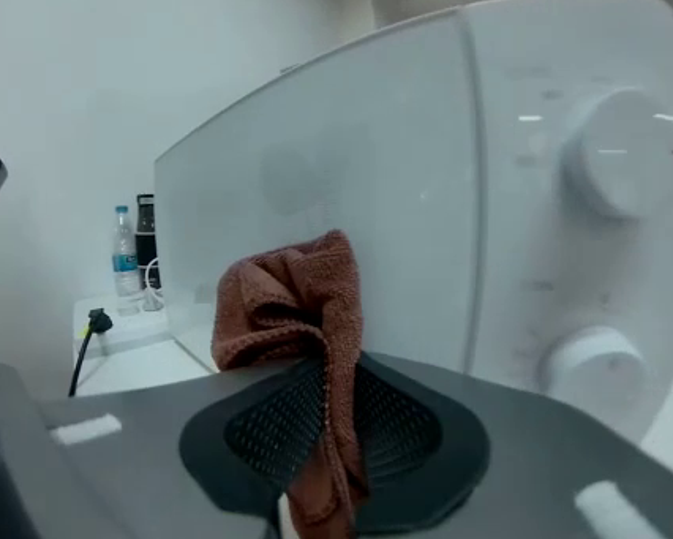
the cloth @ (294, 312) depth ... 113 mm
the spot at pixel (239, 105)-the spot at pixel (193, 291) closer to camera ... the spot at pixel (239, 105)
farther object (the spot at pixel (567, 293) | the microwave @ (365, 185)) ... the microwave @ (365, 185)
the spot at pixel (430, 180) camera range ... 85 mm
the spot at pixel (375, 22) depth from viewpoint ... 1016 mm
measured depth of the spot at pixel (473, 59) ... 62 mm
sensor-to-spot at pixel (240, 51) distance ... 669 mm
